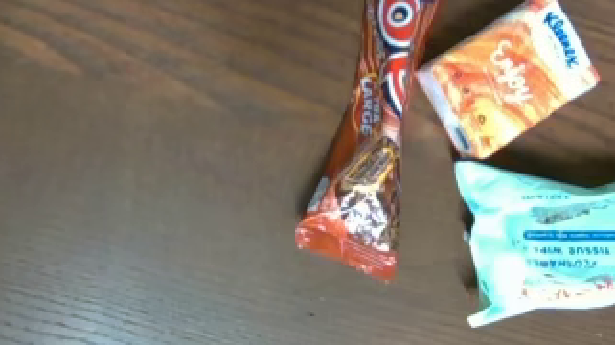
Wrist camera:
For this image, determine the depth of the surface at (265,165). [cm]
32.2 cm
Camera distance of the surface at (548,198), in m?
0.302 m
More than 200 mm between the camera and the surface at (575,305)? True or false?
true
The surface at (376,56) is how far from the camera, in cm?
31.0 cm
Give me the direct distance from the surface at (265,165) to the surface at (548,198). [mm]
137 mm
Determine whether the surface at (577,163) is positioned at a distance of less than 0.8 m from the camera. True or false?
true
